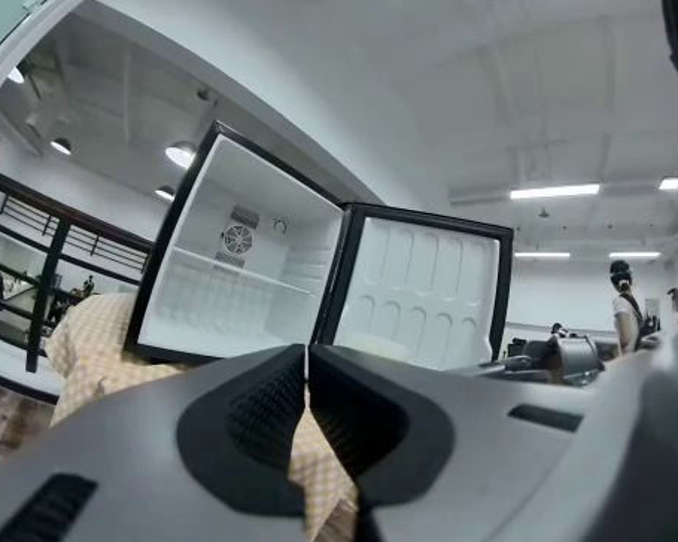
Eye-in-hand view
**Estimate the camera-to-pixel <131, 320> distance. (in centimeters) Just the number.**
28.0

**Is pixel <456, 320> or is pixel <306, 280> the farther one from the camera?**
pixel <306, 280>

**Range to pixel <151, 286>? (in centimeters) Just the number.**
29.7

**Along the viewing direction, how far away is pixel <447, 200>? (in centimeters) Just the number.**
391.9

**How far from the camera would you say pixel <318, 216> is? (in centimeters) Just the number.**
64.4

